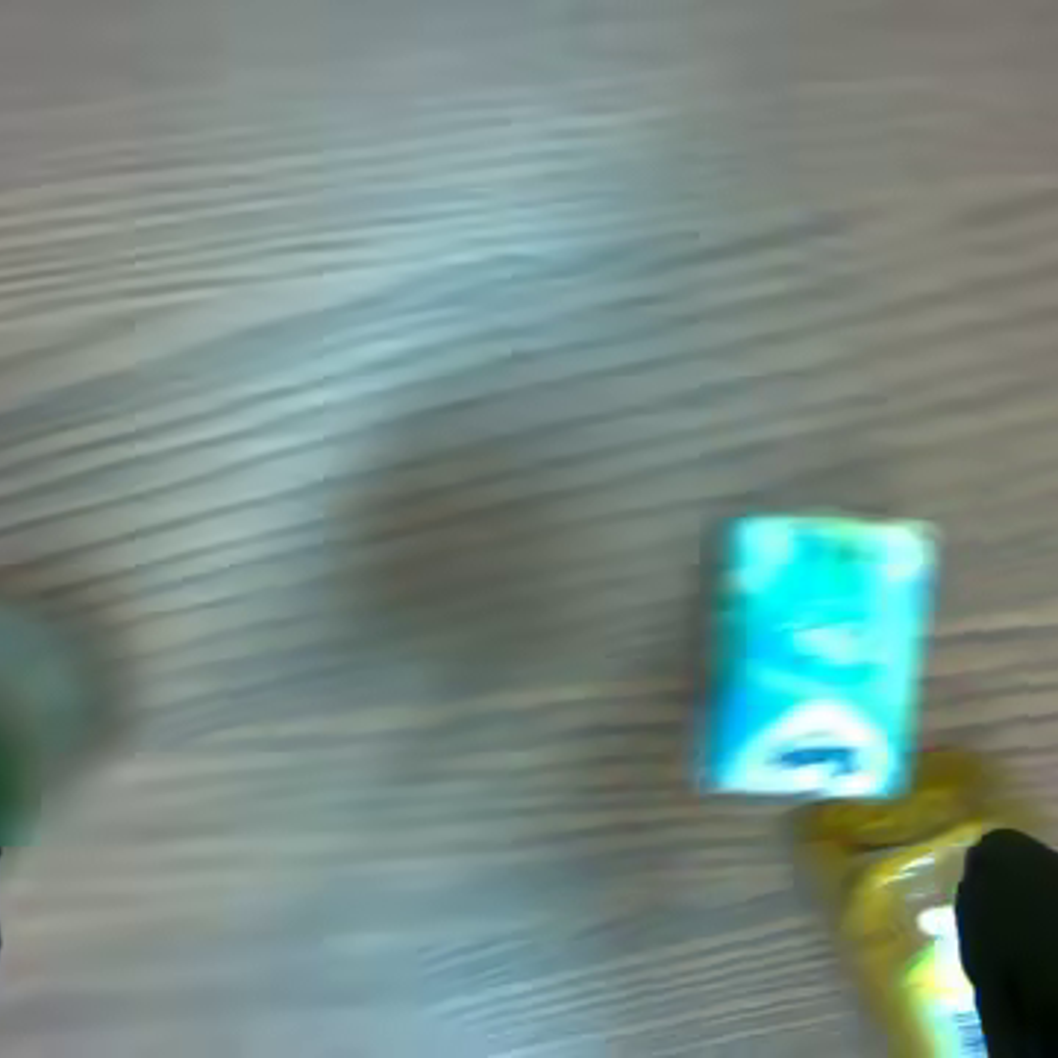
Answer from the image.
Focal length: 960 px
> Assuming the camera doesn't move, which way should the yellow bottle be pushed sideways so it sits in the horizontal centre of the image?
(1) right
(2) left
2
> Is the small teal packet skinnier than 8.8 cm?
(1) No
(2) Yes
2
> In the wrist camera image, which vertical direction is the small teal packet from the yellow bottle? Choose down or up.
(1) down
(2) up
2
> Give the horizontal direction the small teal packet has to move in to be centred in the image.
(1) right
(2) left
2
